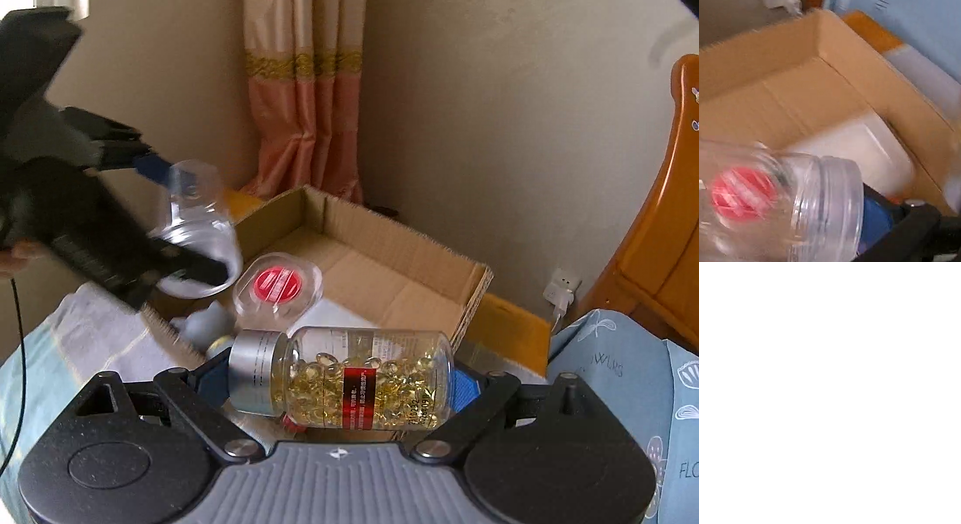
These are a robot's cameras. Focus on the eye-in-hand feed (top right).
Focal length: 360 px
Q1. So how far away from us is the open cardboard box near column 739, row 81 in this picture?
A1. roughly 14.2 inches

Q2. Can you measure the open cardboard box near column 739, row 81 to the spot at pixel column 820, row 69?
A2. roughly 3.5 inches

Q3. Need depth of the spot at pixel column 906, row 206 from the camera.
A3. roughly 4.5 inches

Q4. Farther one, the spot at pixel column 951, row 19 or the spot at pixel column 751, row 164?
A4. the spot at pixel column 951, row 19

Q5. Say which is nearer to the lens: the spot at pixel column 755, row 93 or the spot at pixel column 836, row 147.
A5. the spot at pixel column 836, row 147

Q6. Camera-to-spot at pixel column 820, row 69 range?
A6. roughly 15.5 inches

